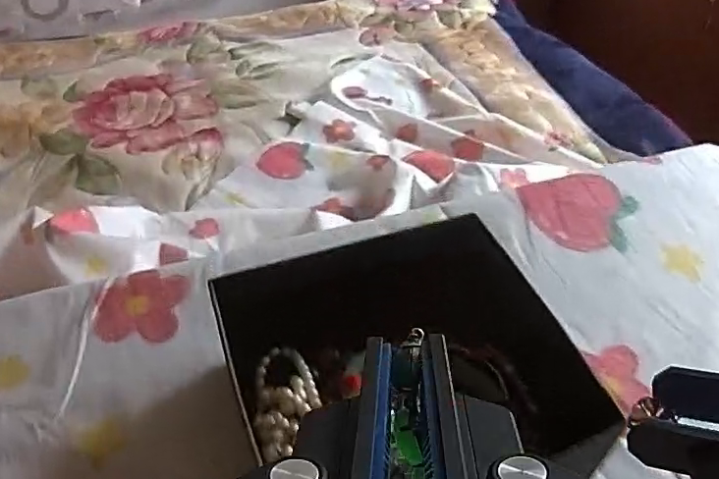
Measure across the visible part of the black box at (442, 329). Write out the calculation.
Physical size ≈ 15.1 cm
Edge pixels: (211, 295), (577, 349)
Size in pixels = √((577 - 211)² + (349 - 295)²) = 370 px
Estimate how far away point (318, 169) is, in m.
0.830
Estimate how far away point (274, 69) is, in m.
1.077
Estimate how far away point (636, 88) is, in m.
1.666
